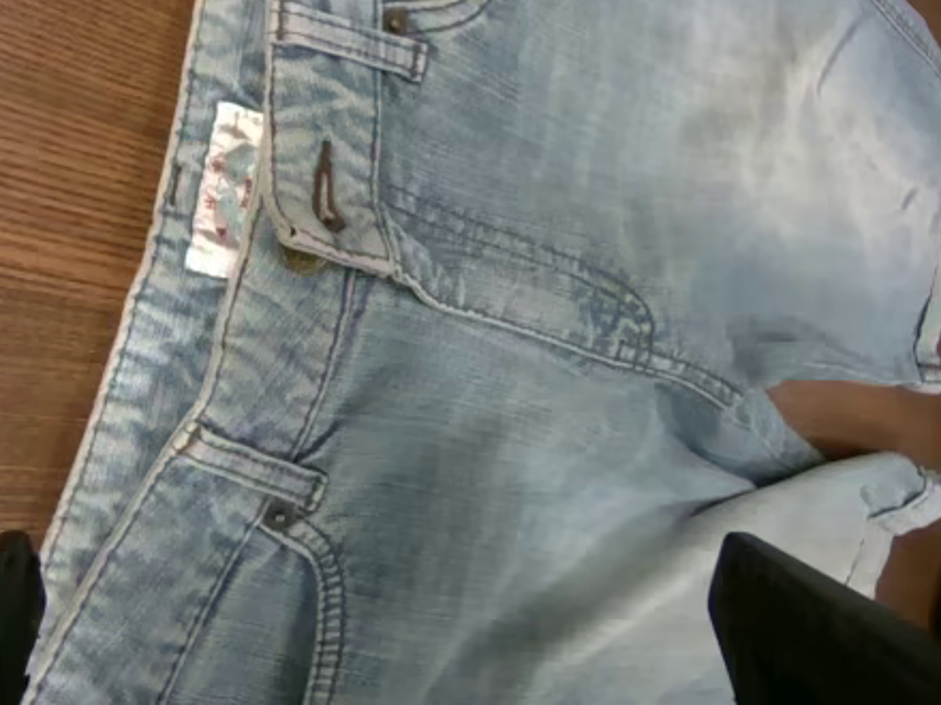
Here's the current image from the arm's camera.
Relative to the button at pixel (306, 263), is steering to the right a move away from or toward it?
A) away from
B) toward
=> A)
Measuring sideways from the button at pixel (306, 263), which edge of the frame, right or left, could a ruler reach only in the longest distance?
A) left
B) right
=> B)
